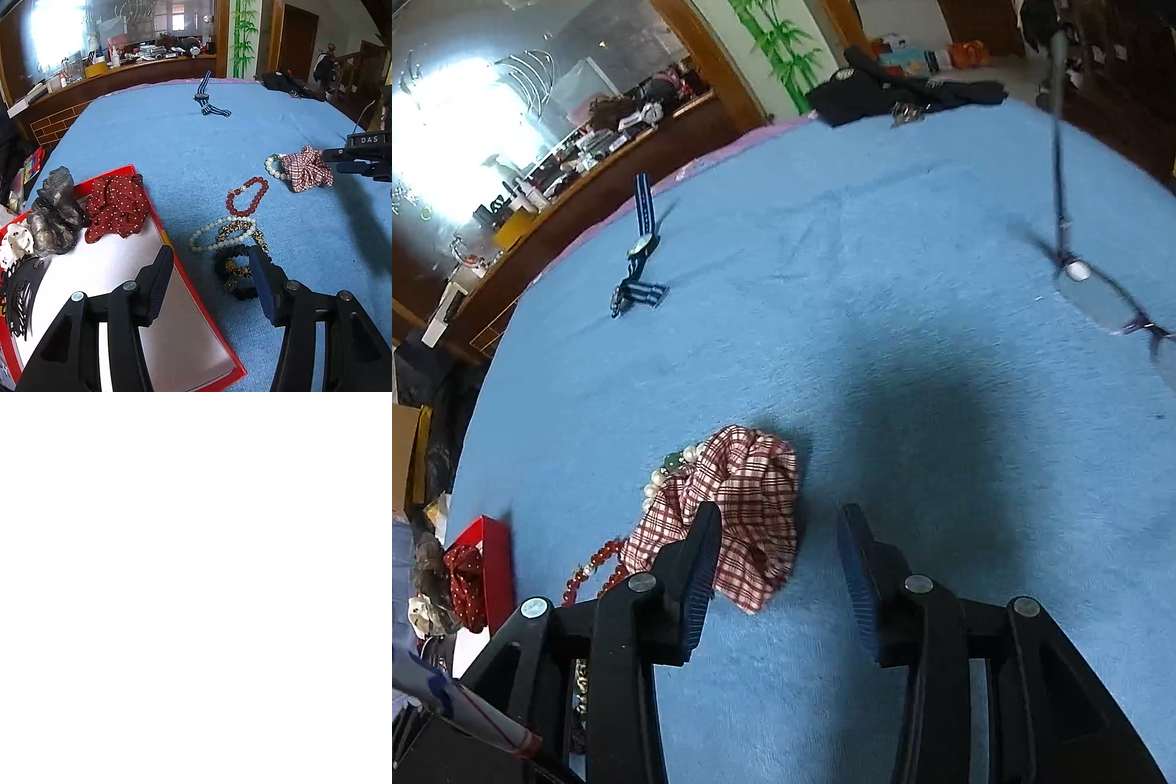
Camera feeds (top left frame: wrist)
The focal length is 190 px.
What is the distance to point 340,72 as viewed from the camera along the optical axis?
5.873 feet

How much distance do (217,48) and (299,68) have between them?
14.142 feet

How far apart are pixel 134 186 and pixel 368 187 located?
38.5 centimetres

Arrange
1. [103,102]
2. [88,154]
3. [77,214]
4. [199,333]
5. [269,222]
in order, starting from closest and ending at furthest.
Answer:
[199,333]
[77,214]
[269,222]
[88,154]
[103,102]

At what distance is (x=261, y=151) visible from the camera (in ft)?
0.980

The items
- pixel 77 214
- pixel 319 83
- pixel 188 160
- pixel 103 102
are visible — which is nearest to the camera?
pixel 77 214

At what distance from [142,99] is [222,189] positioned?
16.53 inches

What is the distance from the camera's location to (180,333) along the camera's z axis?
0.424ft

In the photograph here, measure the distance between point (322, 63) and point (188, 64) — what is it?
2.518m

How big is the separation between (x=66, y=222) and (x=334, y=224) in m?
0.329

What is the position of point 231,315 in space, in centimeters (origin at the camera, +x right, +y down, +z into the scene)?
(3.0, 10.9, 14.2)

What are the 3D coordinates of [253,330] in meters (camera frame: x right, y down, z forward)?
(0.050, 0.122, 0.130)

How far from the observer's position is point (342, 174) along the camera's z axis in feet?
0.845

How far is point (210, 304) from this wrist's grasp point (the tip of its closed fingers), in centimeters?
6.6

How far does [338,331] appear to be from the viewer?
0.039m

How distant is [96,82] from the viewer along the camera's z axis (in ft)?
2.061

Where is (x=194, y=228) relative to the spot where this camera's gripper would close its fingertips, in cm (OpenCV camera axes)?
(-1.3, -0.2, 7.8)

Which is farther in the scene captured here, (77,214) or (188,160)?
(188,160)

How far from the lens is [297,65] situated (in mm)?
3164

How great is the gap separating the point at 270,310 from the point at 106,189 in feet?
0.630

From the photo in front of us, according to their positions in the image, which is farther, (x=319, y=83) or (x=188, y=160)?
(x=319, y=83)

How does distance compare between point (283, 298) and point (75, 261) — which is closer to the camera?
point (283, 298)

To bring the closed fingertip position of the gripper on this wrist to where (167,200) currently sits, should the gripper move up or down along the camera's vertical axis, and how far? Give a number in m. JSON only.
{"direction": "up", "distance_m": 0.033}

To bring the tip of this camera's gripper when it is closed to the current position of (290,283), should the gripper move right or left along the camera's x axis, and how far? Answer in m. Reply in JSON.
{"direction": "right", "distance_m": 0.031}

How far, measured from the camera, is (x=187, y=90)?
0.520m

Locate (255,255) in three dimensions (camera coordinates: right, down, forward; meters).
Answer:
(0.034, 0.034, 0.099)

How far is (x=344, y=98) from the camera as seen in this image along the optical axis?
1995 millimetres
